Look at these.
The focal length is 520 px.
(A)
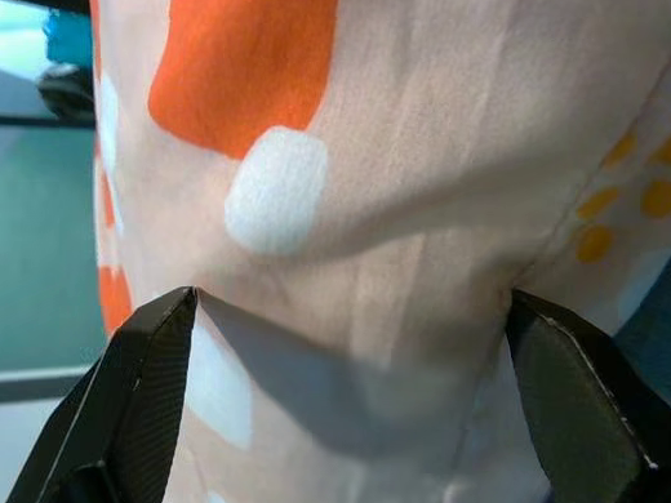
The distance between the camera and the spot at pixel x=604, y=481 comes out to 0.08m.
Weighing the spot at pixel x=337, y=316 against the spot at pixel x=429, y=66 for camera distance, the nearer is the spot at pixel x=429, y=66.
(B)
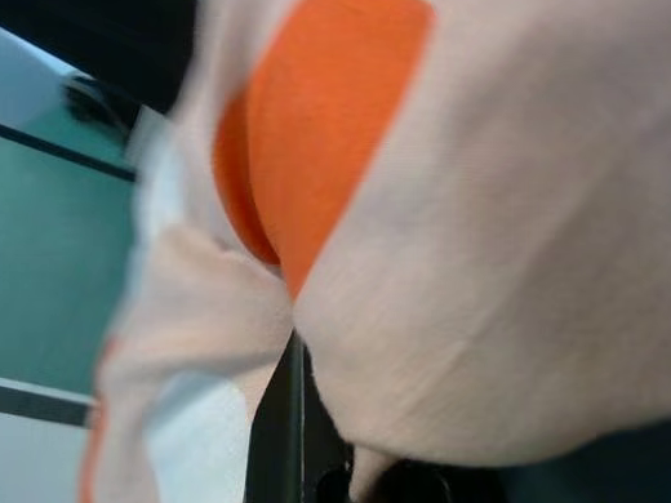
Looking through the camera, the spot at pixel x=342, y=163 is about 0.06m away.
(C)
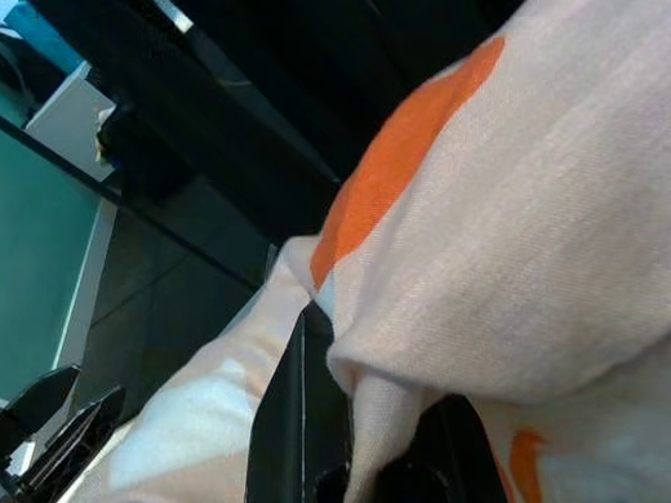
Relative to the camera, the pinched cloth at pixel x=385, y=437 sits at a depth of 0.06m.
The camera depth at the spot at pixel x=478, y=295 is 0.06m.
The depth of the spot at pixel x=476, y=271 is 0.06m.
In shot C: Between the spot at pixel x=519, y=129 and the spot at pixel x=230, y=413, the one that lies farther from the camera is the spot at pixel x=230, y=413.
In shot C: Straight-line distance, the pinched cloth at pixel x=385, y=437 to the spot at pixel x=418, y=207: 0.03m.
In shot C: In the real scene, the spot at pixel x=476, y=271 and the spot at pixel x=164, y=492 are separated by 0.08m, point to point.
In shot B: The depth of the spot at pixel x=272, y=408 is 0.08m.
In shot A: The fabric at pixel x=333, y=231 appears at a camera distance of 0.09m.
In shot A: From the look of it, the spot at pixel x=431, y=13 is 0.07m from the camera.
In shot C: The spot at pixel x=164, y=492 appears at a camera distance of 0.10m.
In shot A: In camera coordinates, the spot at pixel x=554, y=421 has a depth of 0.09m.
